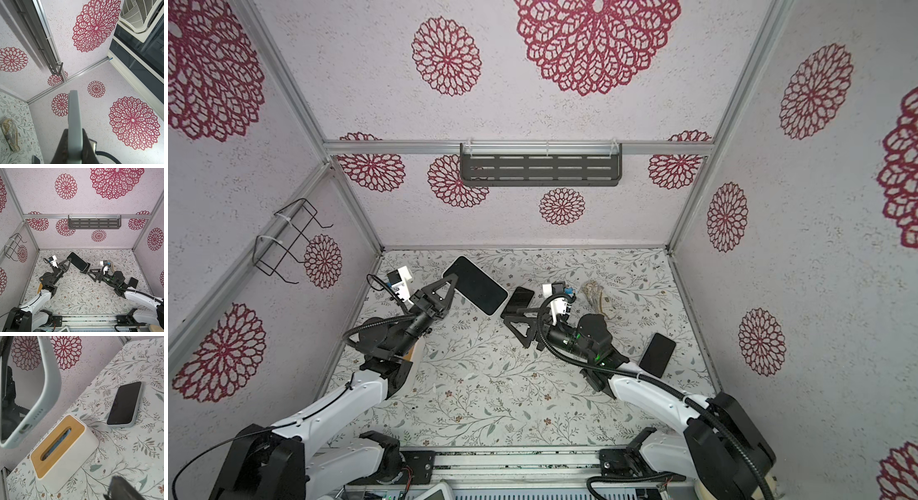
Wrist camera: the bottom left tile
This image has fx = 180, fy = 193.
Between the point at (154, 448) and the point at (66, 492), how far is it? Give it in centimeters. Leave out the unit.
22.1

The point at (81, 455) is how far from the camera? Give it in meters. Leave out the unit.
0.492

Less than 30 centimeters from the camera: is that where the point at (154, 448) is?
no

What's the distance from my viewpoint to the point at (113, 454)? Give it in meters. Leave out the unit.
0.470

